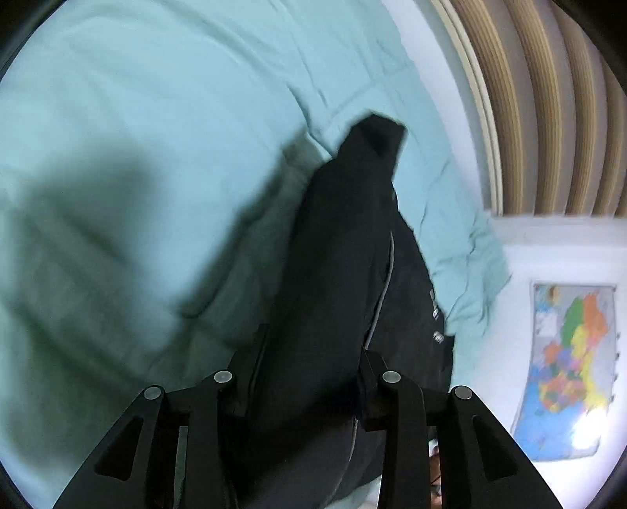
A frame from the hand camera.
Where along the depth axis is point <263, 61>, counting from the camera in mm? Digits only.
138
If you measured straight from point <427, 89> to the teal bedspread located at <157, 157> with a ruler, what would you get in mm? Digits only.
910
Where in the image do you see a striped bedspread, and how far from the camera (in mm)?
Not in view.
